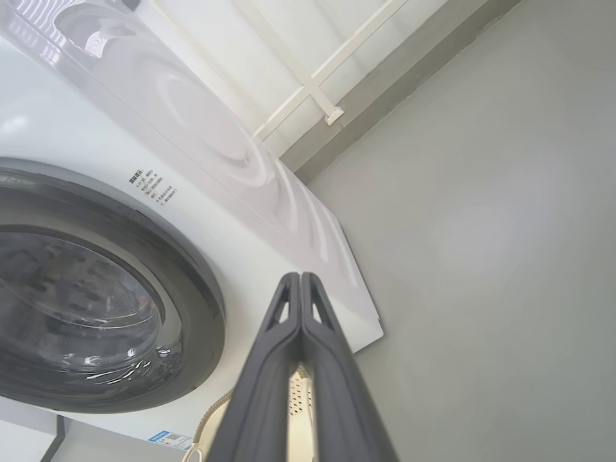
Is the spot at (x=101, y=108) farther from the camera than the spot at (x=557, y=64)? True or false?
false
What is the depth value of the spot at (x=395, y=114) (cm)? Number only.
120.5
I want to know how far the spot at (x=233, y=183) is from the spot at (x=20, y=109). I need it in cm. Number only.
25.2
